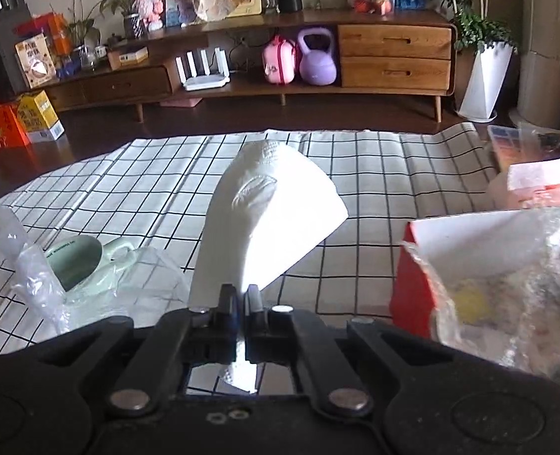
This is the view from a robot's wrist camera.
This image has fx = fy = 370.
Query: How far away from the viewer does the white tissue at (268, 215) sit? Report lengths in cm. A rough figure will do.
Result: 15 centimetres.
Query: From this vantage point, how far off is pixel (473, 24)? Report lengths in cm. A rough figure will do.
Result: 123 centimetres.
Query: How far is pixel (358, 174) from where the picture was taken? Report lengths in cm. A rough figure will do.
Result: 51 centimetres.
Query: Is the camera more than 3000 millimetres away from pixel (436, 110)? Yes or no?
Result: No.
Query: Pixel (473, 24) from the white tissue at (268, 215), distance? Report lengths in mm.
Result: 1598 millimetres.
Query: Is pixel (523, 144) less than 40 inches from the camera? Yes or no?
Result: Yes.
